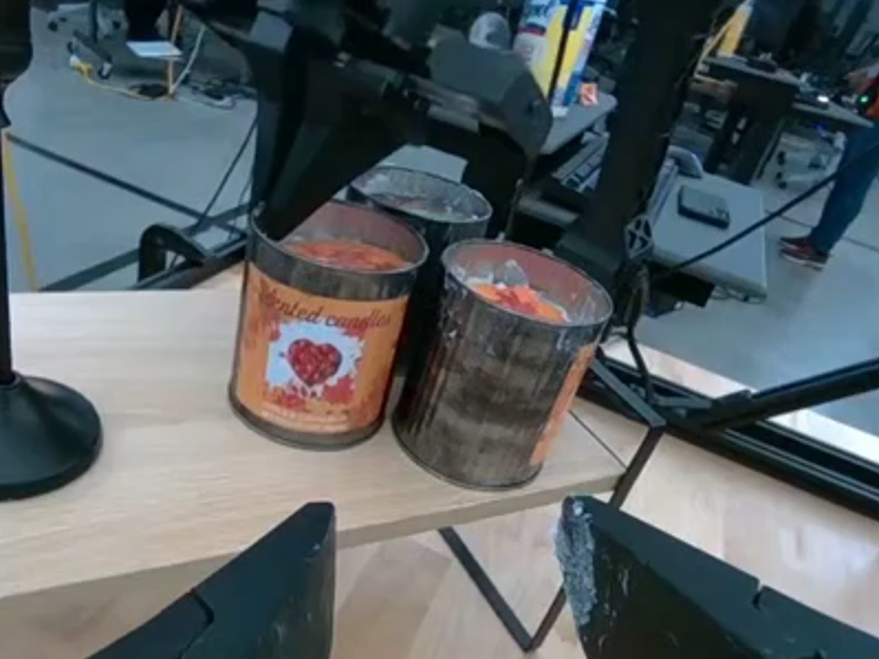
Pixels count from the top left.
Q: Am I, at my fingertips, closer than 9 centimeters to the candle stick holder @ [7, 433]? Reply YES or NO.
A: NO
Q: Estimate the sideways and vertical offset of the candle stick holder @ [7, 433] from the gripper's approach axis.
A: 14.8 centimeters left and 4.6 centimeters down
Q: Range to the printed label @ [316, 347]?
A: Around 28.9 centimeters
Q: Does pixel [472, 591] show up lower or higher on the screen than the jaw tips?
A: Lower
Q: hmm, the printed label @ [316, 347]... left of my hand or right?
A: Left
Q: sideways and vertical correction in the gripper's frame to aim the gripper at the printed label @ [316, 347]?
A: 3.6 centimeters left and 2.3 centimeters down
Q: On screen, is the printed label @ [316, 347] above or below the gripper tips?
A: Above
